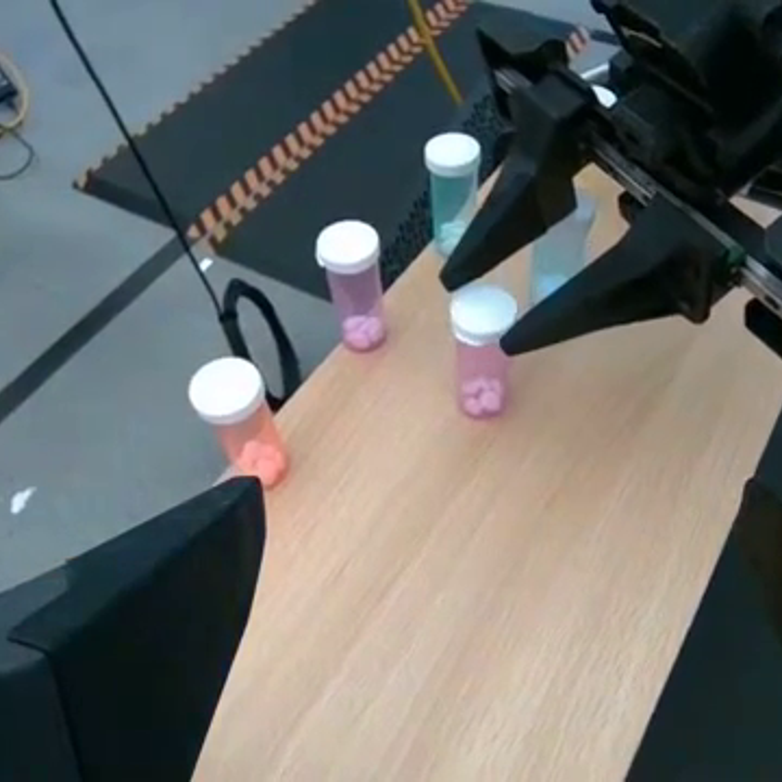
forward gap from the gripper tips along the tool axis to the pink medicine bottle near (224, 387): 0.14 metres
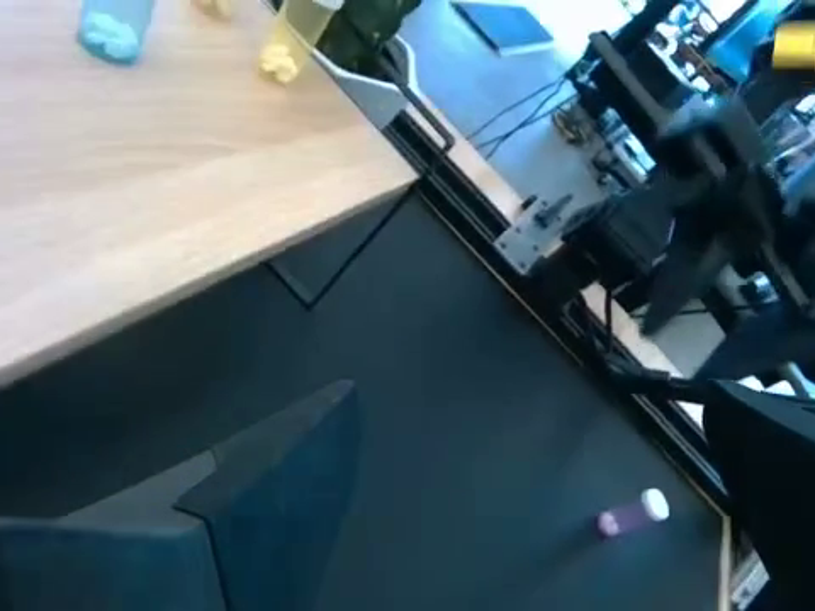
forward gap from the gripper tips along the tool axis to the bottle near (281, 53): 0.24 metres
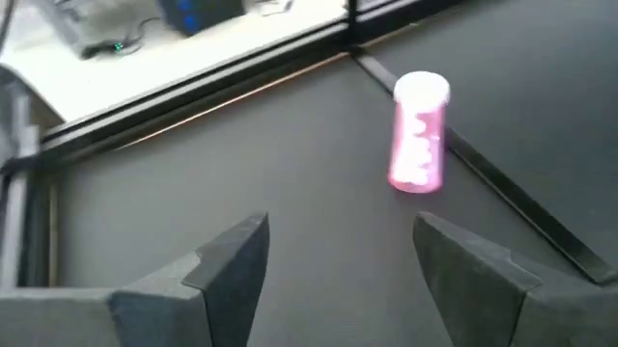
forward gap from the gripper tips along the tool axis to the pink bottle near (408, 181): 0.05 metres
